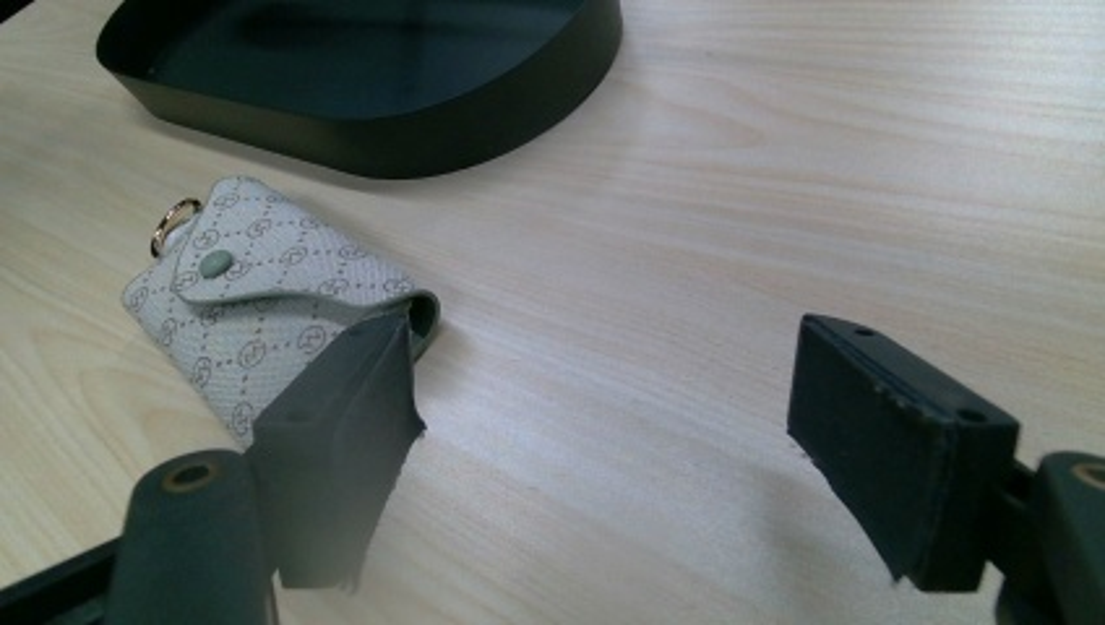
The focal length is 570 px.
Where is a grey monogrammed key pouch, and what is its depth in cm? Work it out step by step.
Position in the image: (259, 282)
Opposite edges: (201, 393), (347, 237)
Size in pixels = √((347 − 201)² + (393 − 237)²) = 214 px
Actual size ≈ 6.1 cm
Depth = focal length × actual size ÷ size in pixels = 570 × 6.1 ÷ 214 = 16.2 cm
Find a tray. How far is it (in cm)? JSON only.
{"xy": [379, 87], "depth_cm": 25.5}
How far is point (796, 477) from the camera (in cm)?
12.7
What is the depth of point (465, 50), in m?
0.25
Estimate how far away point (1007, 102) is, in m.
0.17
